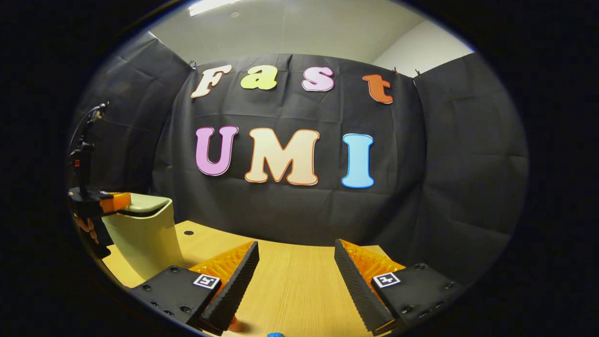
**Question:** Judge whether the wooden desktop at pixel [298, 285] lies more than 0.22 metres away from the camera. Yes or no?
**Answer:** yes

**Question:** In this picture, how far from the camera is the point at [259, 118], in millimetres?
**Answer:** 759

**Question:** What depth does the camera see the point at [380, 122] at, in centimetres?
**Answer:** 74.8

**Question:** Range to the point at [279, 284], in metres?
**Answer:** 0.364

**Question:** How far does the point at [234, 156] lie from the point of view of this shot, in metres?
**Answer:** 0.735

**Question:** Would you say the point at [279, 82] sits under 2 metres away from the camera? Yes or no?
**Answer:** yes

